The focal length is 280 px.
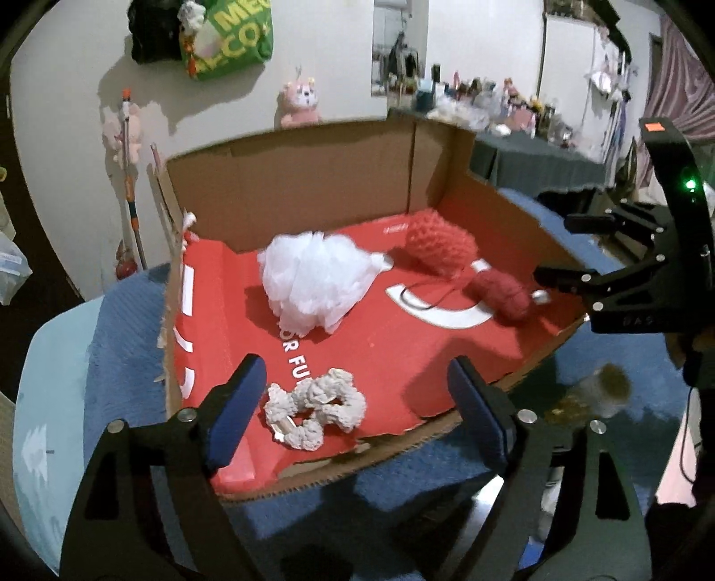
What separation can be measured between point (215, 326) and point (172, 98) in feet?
3.553

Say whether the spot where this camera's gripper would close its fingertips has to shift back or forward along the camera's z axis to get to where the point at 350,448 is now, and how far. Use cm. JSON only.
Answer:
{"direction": "forward", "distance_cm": 2.2}

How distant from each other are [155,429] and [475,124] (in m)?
1.165

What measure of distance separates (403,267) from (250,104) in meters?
1.030

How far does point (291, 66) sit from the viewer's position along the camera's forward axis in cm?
83.2

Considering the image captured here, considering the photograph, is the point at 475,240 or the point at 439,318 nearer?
the point at 439,318

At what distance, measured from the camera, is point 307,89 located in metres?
0.876

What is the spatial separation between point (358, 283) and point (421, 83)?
119.6cm

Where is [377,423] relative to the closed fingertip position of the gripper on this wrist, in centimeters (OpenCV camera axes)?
(1.6, 6.1, 4.5)

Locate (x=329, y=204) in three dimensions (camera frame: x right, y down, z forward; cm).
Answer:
(-3.1, -9.6, 31.9)

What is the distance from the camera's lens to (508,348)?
221 millimetres

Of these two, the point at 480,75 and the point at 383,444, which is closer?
the point at 383,444

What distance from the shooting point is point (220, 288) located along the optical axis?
0.241 metres

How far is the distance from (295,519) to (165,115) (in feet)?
4.073

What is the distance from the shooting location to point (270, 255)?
0.208 m

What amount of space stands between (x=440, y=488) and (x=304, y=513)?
0.302ft

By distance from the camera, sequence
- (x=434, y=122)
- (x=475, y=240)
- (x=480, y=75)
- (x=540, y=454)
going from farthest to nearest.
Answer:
(x=480, y=75) → (x=475, y=240) → (x=434, y=122) → (x=540, y=454)

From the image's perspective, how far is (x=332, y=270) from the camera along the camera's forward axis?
0.208 metres

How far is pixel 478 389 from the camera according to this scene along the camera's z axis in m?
0.085

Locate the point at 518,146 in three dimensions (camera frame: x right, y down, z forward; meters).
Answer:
(0.579, -0.492, 0.765)

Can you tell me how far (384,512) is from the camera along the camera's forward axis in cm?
13.2

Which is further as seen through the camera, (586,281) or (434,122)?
(434,122)

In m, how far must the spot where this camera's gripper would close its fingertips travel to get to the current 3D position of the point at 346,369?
0.084

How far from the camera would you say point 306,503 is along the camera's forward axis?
0.136m

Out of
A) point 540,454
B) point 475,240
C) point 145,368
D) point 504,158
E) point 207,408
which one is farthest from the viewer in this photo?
point 504,158

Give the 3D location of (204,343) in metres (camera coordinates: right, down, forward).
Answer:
(-0.118, 0.045, 0.191)

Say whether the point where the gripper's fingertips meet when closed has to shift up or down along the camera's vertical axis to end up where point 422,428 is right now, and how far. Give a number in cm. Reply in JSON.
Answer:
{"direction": "down", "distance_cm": 5.6}
